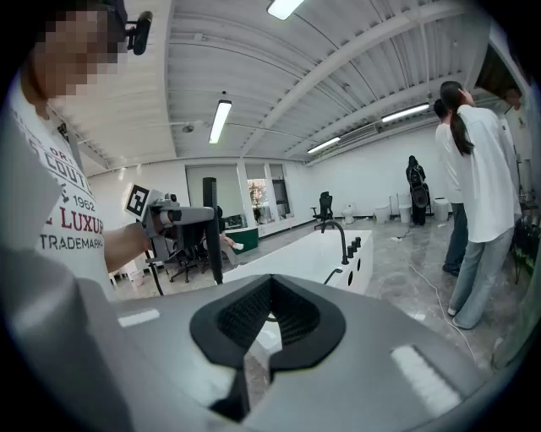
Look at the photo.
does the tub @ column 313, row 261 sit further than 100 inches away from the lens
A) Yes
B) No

B

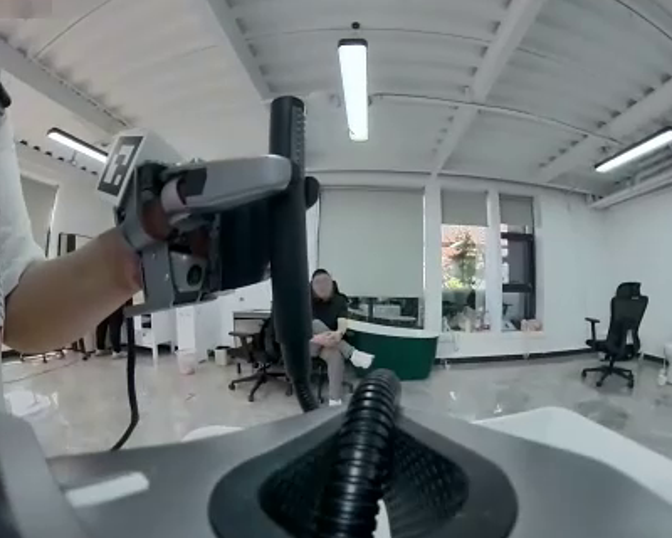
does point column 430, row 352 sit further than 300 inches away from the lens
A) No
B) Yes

A

